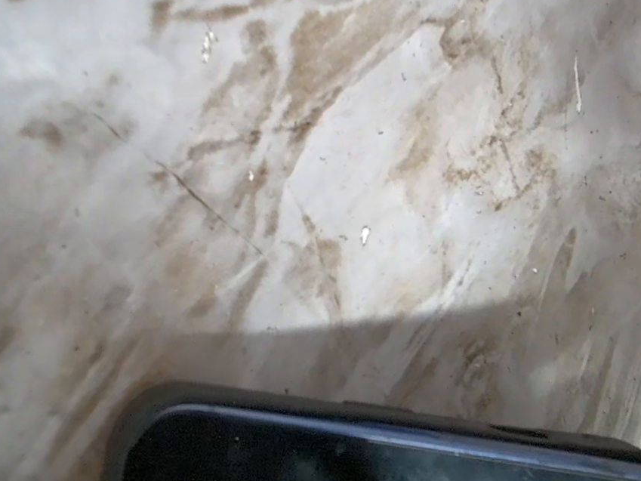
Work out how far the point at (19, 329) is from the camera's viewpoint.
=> 8.4 cm from the camera.
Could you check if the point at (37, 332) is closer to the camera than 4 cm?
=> No
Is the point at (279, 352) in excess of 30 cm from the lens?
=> No
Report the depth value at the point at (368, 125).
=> Maybe 13.6 cm.
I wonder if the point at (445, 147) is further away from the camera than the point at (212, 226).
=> Yes
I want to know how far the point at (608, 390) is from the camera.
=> 21.6 cm or so.
